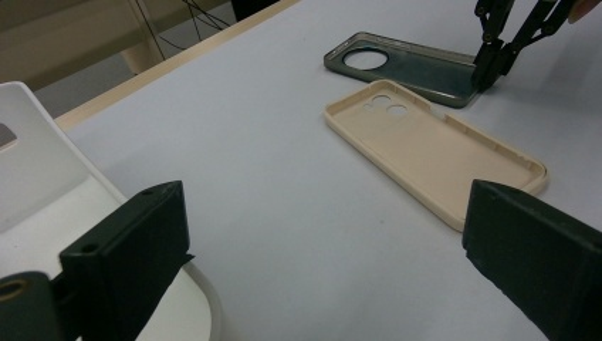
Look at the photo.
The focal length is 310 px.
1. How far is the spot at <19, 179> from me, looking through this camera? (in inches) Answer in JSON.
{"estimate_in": 9.4}
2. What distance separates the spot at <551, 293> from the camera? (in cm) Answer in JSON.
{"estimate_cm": 6.4}
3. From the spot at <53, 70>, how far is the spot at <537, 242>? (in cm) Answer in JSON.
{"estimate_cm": 174.2}
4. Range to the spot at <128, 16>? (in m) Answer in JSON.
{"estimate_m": 1.432}
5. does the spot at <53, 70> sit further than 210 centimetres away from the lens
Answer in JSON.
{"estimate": false}
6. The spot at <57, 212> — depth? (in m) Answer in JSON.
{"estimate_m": 0.255}
